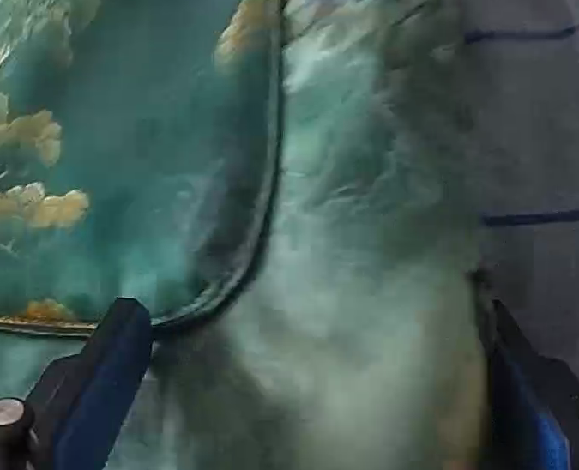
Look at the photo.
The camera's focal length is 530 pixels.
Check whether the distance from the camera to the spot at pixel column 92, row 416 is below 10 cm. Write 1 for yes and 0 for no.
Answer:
1
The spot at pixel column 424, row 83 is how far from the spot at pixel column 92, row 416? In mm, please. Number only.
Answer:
88
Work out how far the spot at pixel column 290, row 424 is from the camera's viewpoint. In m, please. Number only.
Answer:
0.09
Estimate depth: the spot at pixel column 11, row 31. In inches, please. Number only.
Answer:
6
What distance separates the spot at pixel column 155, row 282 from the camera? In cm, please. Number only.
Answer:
12
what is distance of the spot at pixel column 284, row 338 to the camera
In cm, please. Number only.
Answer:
10
